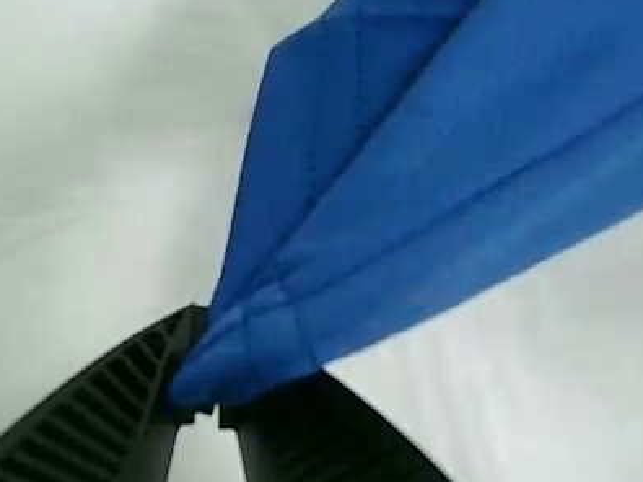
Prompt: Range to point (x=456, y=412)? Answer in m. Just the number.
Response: 0.195

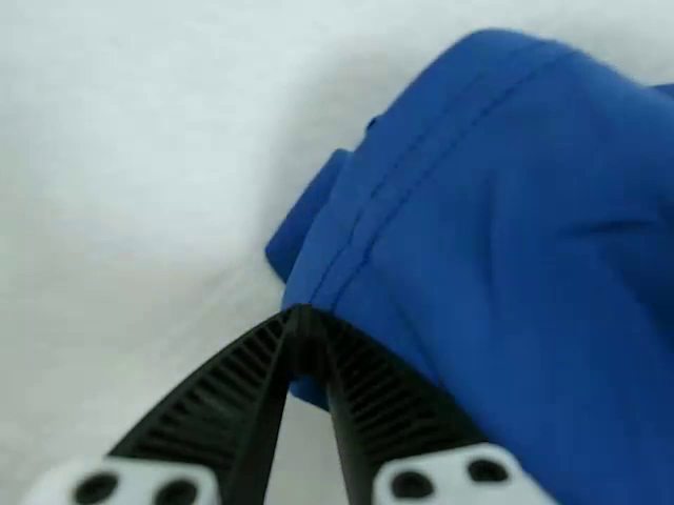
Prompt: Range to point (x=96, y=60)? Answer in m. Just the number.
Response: 0.136

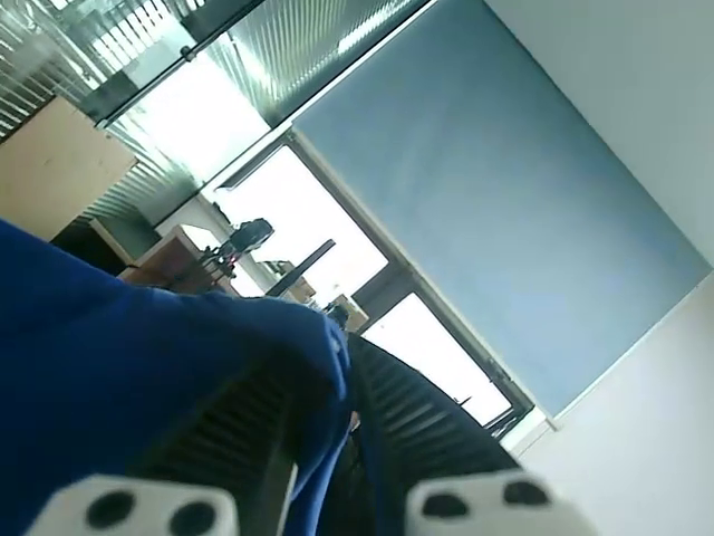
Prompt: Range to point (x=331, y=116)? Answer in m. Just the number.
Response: 2.372

